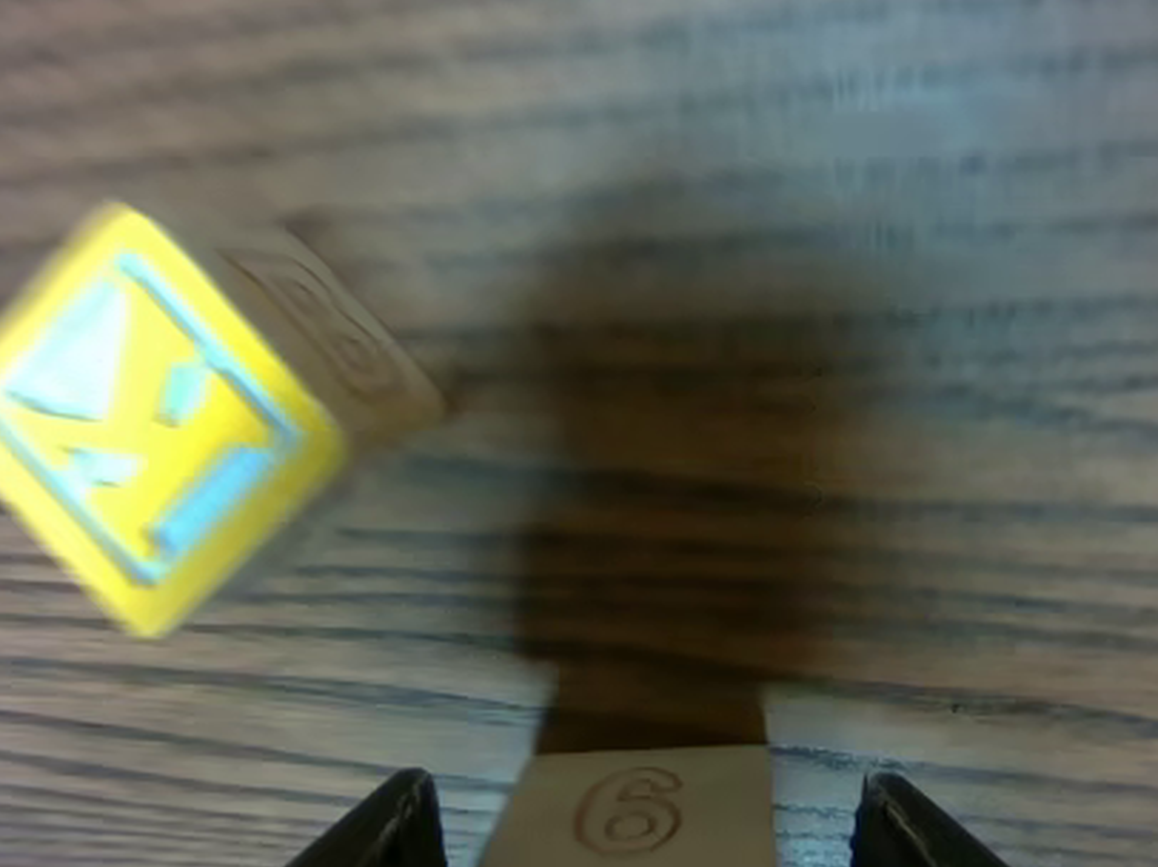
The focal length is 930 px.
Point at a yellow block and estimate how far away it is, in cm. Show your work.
Position in the image: (121, 406)
Edges: (19, 297), (256, 547)
Size in the image = √((256 - 19)² + (547 - 297)²) = 344 px
Physical size ≈ 3.1 cm
Distance from the camera = focal length · physical size / size in the image = 930 · 3.1 / 344 = 8.4 cm
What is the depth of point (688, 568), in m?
0.112
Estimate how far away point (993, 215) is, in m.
0.101
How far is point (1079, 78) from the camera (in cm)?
9.8
